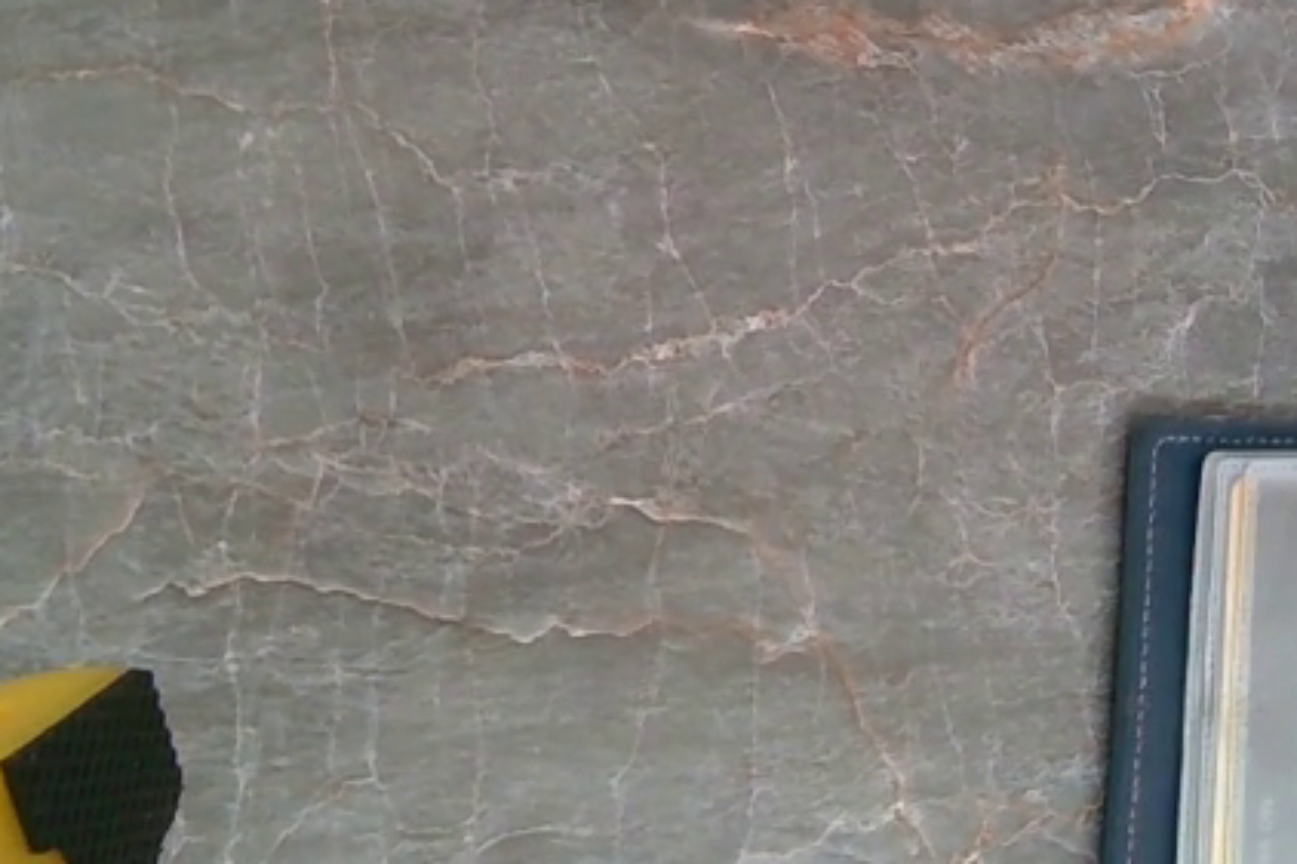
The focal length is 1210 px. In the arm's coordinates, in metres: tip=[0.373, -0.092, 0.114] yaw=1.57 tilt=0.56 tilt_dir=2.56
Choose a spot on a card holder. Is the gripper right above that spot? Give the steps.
Card holder: pixel (1151, 742)
Going straight down, the gripper lands at: (555, 510)
Gap right in the image ≈ 0.105 m
Gap up in the image ≈ -0.048 m
Image right, in the arm's axes = (cos(yaw), sin(yaw)) = (cos(1.57), sin(1.57)) = (0.001, 1.000)
Image up, in the arm's axes = (-sin(yaw), cos(yaw)) = (-1.000, 0.001)
Move = gap right · image right + gap up · image up = 0.105 · (0.001, 1.000) + (-0.048) · (-1.000, 0.001) = (0.048, 0.105) m
New position = tip + move = (0.373, -0.092) + (0.048, 0.105) = (0.421, 0.013) m
Distance to move = √(0.048² + 0.105²) = 0.115 m
Lined up (within 0.02 m)? 0.115 ≥ 0.02, so no
